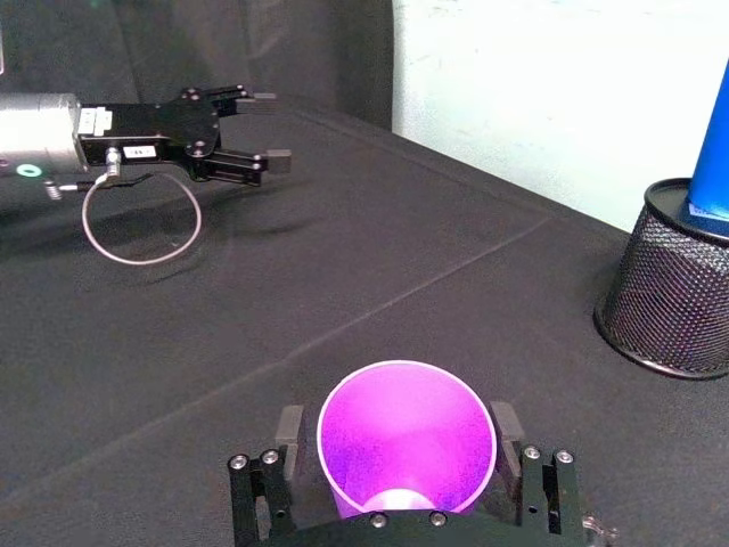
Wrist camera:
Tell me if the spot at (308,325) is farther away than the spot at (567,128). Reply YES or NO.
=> NO
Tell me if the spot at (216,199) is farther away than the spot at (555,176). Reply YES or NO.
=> NO
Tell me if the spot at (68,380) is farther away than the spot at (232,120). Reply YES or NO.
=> NO
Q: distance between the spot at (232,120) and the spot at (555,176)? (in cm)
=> 55.1 cm
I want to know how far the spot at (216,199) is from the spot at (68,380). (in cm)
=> 25.4 cm
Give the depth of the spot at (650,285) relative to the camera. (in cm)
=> 26.9 cm
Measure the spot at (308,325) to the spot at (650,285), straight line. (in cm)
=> 22.2 cm
